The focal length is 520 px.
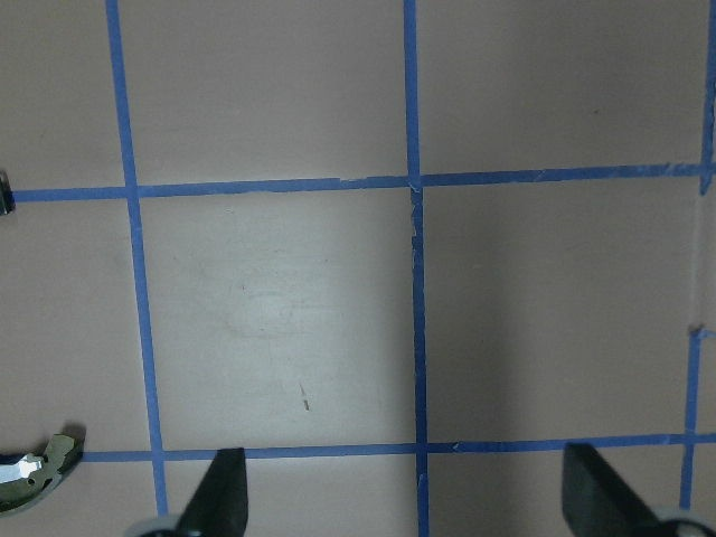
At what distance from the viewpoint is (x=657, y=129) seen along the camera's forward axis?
16.80 inches

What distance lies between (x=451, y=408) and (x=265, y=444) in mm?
171

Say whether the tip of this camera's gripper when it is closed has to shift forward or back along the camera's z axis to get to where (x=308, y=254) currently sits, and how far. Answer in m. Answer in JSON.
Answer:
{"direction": "forward", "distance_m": 0.286}

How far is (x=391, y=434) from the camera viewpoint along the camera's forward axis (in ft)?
1.54

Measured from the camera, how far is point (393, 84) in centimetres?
42.4

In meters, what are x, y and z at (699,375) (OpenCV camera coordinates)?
(0.300, 0.093, 0.458)

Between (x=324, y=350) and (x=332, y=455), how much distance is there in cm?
10.0

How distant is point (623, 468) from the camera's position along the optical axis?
472mm

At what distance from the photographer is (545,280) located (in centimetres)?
44.7

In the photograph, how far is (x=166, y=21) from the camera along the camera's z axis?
41.9cm

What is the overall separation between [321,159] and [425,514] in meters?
0.34

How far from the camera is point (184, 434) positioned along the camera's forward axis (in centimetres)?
47.2

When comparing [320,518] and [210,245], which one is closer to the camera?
[210,245]

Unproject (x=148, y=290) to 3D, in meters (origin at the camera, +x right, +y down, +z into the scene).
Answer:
(-0.185, 0.017, 0.452)

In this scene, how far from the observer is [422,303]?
45.1 centimetres

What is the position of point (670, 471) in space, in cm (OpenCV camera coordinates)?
(28.3, 18.4, 47.2)

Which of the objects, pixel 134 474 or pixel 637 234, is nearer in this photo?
pixel 637 234

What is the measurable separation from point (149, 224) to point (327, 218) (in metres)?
0.15

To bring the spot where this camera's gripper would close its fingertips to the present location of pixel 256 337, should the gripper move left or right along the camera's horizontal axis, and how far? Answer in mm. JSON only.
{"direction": "left", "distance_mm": 104}

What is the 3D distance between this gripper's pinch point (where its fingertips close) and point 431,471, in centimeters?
34.3

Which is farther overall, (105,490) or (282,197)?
(105,490)

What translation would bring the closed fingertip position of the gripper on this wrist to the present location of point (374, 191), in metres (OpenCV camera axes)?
(-0.001, -0.124, 0.277)

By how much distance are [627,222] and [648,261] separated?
0.04 metres

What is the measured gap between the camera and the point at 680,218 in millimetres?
437
